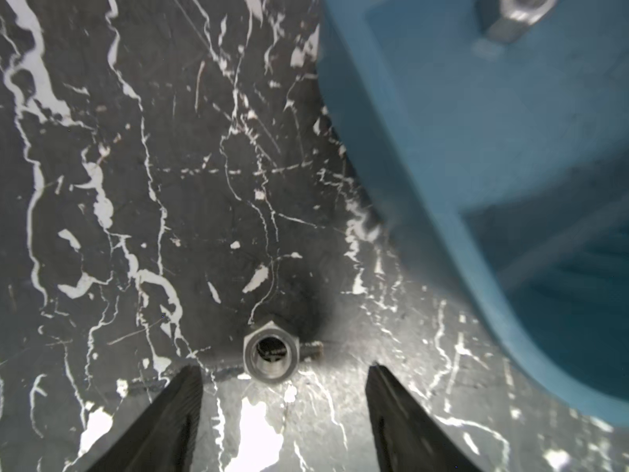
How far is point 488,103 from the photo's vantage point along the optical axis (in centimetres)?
12.5

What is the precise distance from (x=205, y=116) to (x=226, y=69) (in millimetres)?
22

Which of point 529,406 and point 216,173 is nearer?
point 216,173

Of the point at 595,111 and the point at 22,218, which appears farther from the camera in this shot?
the point at 595,111

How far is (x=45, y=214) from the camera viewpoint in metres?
0.104

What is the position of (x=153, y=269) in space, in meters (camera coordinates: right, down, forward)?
(-0.073, 0.014, 0.112)

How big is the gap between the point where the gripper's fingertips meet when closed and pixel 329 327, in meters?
0.034

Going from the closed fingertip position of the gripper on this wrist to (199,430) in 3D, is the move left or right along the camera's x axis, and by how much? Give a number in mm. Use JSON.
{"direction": "left", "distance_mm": 43}

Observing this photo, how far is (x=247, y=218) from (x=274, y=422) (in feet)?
0.294

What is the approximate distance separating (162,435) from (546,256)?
0.163m

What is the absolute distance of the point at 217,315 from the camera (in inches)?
4.61

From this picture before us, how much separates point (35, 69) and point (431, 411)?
0.231 metres

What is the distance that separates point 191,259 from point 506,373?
15.6 centimetres

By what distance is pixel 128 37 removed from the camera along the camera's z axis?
10.6 centimetres

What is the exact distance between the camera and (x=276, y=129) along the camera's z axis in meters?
0.117

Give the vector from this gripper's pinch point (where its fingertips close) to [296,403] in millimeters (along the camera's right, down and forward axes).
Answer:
(1, 24, 28)

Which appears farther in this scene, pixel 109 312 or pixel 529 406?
pixel 529 406

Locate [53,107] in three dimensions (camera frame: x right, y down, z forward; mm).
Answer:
(-115, -53, 103)

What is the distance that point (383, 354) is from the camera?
5.05 inches

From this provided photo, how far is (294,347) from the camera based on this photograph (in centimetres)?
11.3

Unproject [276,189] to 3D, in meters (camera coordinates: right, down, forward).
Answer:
(-0.018, -0.020, 0.118)

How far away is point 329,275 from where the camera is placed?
0.123m

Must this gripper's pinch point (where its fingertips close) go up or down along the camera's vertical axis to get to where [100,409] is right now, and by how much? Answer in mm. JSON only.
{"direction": "down", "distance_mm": 26}

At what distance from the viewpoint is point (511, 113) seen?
127 mm

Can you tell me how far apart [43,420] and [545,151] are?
25.5 cm
